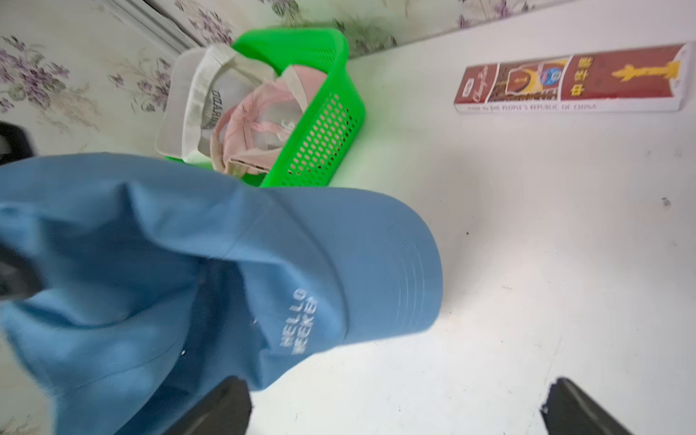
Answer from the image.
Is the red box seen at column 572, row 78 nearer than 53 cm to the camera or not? Yes
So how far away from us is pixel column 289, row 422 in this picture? 34.6 cm
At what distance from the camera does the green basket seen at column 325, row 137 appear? 40.5 cm
